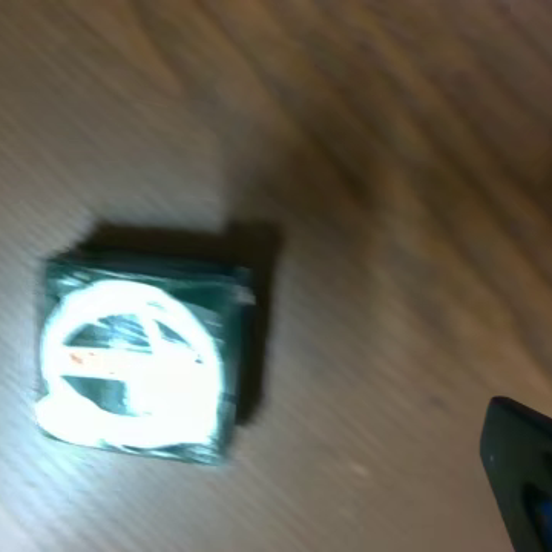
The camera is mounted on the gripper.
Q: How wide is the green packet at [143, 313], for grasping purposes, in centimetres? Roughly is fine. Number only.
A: 6
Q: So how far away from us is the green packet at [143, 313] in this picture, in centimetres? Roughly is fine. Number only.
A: 15
